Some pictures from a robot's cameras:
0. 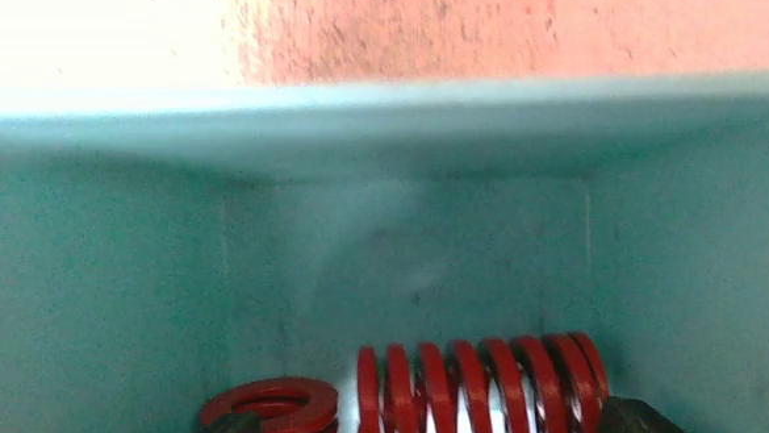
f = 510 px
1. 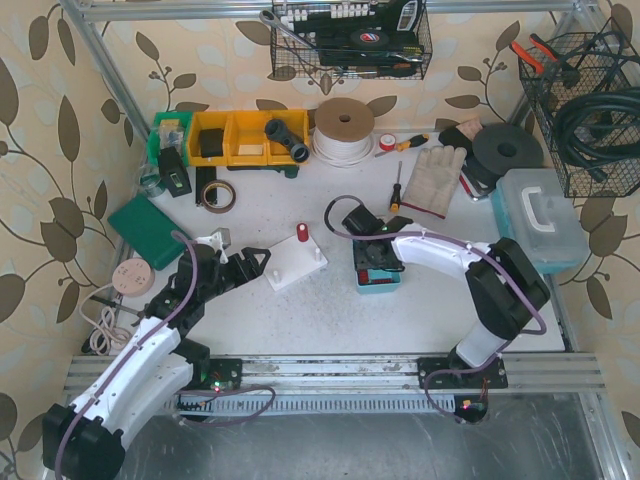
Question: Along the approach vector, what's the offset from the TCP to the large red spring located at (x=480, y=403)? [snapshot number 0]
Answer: 0.3 in

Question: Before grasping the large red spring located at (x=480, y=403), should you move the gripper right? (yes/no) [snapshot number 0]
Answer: yes

